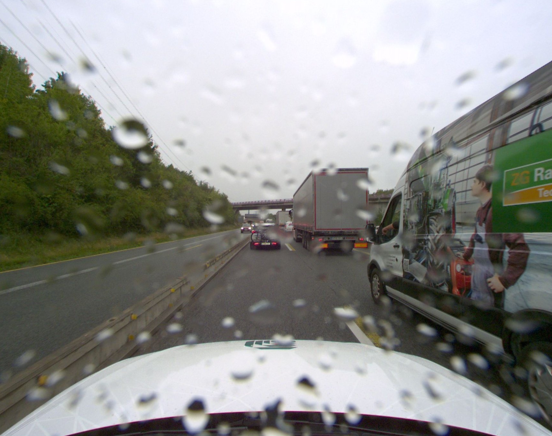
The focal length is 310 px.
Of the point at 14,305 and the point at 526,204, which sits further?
the point at 14,305

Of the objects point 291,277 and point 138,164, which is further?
point 138,164

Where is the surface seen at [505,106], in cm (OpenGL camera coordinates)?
(192, 92, -269)

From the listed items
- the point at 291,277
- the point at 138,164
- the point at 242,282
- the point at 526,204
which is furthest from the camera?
the point at 138,164

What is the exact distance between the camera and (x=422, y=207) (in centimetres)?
406

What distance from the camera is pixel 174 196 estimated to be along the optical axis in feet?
175

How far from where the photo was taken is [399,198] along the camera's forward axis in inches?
200

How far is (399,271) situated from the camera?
477cm

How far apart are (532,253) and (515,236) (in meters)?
0.21

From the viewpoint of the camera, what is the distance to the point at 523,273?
2.38 metres

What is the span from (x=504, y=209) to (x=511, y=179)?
25cm

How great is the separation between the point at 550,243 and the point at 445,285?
1441mm

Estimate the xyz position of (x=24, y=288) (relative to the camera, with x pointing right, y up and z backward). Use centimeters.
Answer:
(-617, -171, -741)

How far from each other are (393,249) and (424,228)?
1115 mm

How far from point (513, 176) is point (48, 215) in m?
20.4

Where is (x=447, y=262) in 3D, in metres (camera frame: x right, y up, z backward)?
(1.83, -0.47, -3.40)

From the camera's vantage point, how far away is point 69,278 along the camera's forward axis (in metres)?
8.74

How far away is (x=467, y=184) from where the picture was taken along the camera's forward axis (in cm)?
312

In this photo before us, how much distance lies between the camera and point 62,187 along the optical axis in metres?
18.8

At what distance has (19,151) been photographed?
1967cm

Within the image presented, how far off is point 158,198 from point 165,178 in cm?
774

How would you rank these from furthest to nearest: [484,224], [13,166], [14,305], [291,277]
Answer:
1. [13,166]
2. [291,277]
3. [14,305]
4. [484,224]

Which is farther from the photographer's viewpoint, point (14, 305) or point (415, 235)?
point (14, 305)
